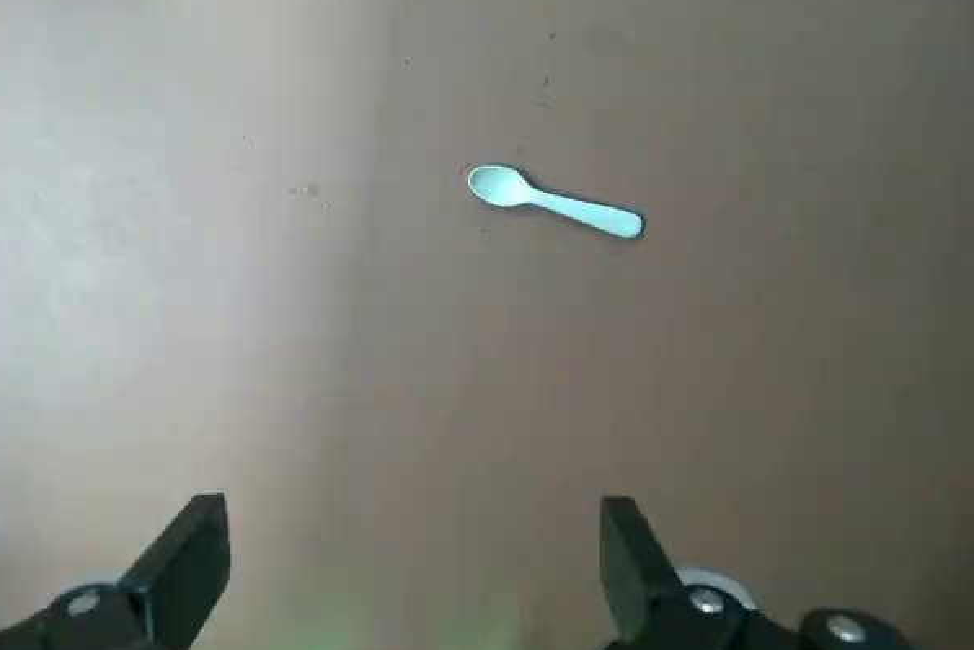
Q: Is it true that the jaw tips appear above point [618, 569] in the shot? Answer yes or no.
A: Yes.
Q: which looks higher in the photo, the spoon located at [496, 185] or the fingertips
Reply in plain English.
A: In the photo, the spoon located at [496, 185] appears higher than the fingertips.
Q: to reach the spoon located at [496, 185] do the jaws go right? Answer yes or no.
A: yes
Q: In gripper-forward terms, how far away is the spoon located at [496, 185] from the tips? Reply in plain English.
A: Along where the gripper points, the separation between its tips and the spoon located at [496, 185] is 15.9 in.
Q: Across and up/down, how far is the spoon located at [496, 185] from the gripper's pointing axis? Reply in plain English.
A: In the end effector's frame, pointing the fingers straight at the spoon located at [496, 185] calls for a shift of 1.7 in to the right and 3.6 in up.
